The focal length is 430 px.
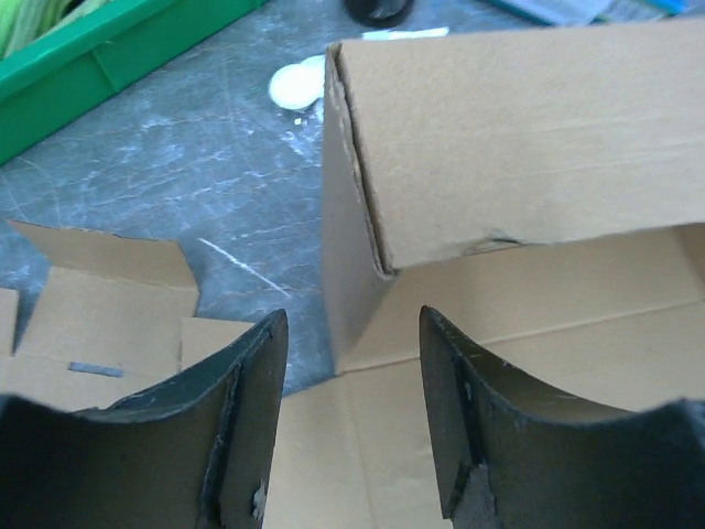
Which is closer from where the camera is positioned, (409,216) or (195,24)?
(409,216)

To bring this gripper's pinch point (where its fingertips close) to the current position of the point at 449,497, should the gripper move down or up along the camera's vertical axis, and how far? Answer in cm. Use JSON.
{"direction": "down", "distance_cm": 3.2}

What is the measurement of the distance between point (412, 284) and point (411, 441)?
0.304ft

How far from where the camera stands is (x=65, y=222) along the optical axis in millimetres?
268

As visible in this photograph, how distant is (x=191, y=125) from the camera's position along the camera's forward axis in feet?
0.983

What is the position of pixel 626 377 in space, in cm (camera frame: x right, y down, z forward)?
(16.6, 7.0, 26.6)

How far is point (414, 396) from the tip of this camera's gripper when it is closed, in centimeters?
12.1

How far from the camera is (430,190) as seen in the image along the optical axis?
0.315 ft

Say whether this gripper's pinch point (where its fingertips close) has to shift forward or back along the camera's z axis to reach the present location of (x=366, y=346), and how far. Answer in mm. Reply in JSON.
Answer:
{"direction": "forward", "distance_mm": 109}

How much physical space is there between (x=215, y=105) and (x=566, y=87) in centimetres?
26.2

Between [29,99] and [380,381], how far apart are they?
0.870ft

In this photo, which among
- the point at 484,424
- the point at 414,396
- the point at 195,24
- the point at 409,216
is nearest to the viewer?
the point at 484,424

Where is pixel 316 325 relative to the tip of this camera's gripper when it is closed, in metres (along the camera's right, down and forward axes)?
(-0.023, 0.017, 0.111)

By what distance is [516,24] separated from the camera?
36.4 cm

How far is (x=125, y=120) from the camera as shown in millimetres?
296

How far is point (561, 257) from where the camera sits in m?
0.293

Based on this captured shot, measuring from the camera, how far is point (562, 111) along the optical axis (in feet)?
0.346

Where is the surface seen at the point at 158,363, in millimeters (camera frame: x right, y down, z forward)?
(-113, 55, 242)

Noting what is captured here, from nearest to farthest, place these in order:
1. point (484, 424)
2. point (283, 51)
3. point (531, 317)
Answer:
1. point (484, 424)
2. point (531, 317)
3. point (283, 51)

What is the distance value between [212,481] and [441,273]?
0.227 m

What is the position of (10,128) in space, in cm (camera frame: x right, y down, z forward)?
(-21.1, -8.3, 25.8)

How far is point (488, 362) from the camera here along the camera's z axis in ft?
0.321

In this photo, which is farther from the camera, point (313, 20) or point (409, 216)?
point (313, 20)

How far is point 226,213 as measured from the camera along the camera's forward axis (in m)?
0.280

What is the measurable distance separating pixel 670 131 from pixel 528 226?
4.8cm

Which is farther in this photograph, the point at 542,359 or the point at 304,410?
the point at 542,359

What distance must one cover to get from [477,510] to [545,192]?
2.64 inches
